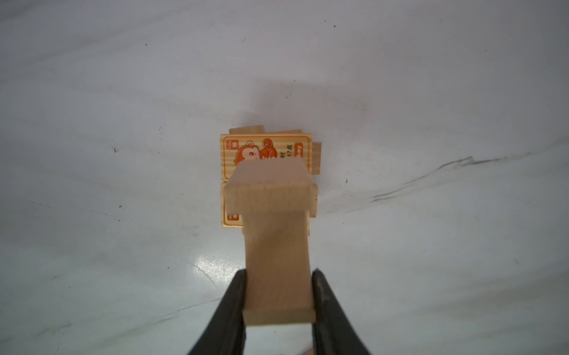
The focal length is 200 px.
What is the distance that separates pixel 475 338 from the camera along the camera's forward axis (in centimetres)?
19.7

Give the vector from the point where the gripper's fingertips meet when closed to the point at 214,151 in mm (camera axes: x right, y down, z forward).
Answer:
(-58, -65, 95)

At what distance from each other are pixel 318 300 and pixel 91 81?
0.254 m

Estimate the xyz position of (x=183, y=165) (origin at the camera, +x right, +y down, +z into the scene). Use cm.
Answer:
(-9.0, -0.2, 19.2)

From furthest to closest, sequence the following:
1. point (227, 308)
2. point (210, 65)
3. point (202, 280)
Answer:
point (202, 280)
point (210, 65)
point (227, 308)

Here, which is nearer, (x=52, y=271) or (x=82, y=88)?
(x=82, y=88)

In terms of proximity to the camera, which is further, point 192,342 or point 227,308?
point 192,342

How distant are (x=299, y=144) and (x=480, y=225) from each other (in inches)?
7.73

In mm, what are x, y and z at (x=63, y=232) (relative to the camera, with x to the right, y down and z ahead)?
(-220, 63, 205)

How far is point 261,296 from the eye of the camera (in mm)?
80

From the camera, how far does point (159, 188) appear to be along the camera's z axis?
19.6cm

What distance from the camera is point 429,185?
18.4cm

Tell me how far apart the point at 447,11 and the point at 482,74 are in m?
0.059

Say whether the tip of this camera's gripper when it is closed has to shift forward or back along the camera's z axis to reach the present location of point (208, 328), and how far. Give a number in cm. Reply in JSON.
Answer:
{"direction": "back", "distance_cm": 3.2}

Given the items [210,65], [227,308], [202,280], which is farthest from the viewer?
[202,280]

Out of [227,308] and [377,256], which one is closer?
[227,308]

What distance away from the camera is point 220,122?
18.7 centimetres

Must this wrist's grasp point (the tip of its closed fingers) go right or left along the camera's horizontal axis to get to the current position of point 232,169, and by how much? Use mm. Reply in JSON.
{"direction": "left", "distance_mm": 28}

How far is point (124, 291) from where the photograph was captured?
0.209m

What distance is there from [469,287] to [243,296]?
0.237 m

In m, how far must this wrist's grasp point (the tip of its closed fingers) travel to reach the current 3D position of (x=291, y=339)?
0.162

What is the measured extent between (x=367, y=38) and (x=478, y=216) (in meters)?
0.184

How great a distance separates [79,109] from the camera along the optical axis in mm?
192

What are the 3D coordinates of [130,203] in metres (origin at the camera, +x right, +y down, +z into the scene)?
(-0.146, 0.033, 0.199)

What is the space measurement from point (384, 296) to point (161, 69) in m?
0.295

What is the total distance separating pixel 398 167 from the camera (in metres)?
0.184

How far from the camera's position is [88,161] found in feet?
0.644
